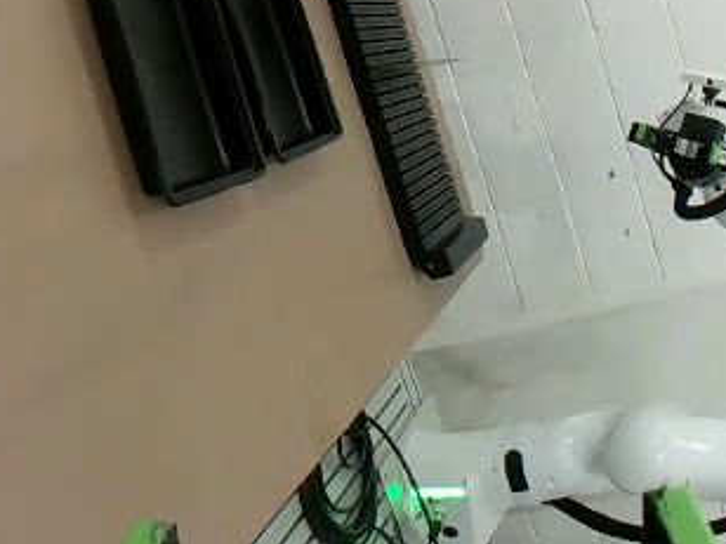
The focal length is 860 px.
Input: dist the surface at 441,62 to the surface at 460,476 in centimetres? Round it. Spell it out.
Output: One hundred thirty-five centimetres.
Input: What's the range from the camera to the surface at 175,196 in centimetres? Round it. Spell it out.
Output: Fifty-seven centimetres.
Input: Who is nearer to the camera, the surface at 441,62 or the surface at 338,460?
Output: The surface at 338,460.
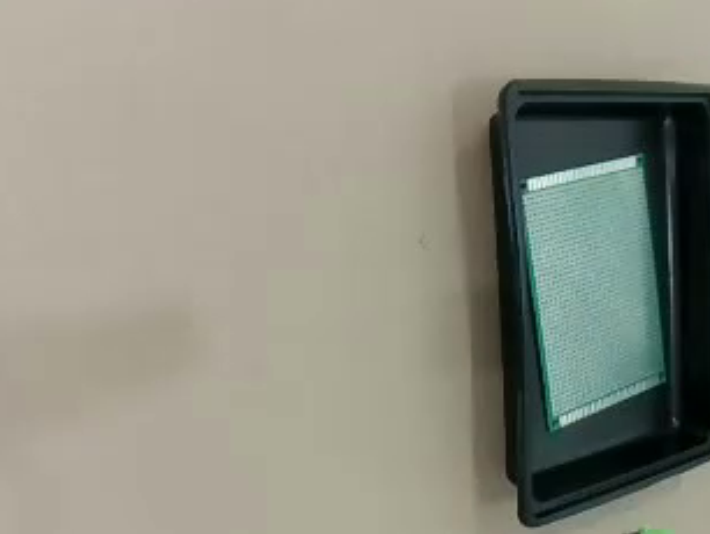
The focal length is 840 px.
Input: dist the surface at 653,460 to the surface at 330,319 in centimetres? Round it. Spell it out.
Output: Eighteen centimetres.
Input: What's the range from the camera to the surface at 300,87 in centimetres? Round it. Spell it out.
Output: Thirty-one centimetres.
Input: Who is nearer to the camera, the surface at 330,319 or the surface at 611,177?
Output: The surface at 330,319.
